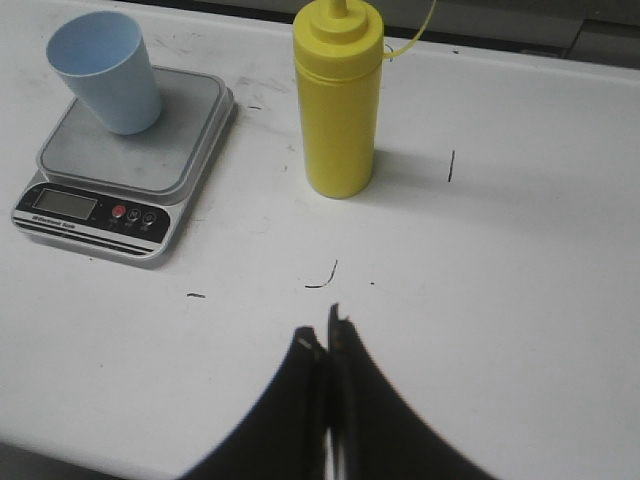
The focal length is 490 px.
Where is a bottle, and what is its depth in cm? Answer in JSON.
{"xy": [338, 34], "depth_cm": 30.2}
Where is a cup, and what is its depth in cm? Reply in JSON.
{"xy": [96, 52], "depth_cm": 41.4}
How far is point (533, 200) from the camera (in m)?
0.436
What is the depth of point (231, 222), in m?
0.435
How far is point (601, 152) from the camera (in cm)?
45.9
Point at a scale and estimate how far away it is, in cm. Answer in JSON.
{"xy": [110, 195], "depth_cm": 43.4}
